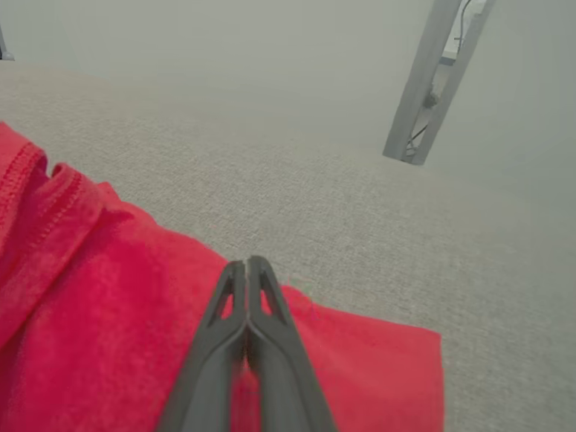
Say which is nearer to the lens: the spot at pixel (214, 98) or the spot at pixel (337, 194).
spot at pixel (337, 194)
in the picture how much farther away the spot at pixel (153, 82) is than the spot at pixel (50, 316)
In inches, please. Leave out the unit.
25
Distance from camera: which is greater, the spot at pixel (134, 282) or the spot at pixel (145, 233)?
spot at pixel (145, 233)
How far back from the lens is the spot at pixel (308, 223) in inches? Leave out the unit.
10
